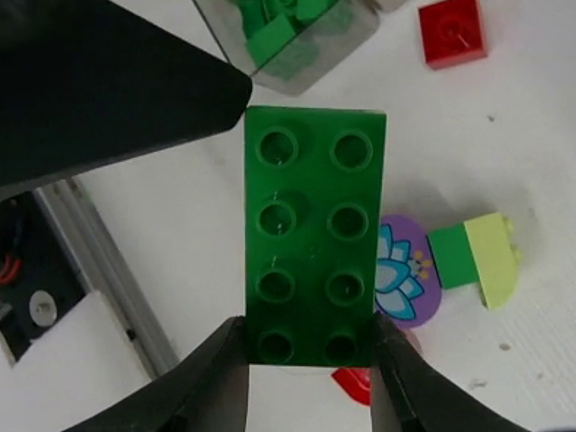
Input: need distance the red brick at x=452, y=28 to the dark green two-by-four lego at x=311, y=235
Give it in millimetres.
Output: 222
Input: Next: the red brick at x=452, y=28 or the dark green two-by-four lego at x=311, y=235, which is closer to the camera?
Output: dark green two-by-four lego
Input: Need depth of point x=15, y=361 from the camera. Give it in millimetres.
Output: 512
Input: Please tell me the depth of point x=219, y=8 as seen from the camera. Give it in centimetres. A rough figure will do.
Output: 37
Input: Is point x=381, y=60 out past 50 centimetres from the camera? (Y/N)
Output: N.
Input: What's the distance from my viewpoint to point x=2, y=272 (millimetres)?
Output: 500
